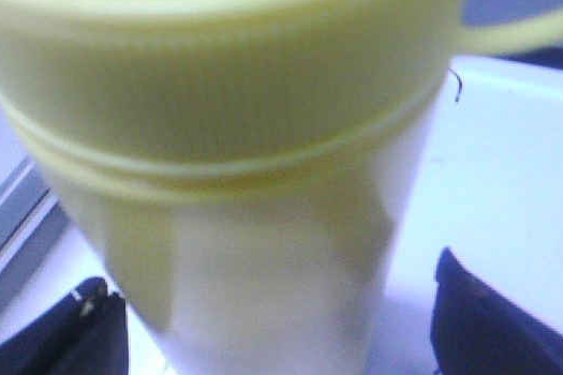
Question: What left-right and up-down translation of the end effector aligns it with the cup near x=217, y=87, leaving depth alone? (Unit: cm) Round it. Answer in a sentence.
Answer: The lateral and vertical move bringing the gripper in line with the cup near x=217, y=87 is 1 cm to the left and 6 cm up.

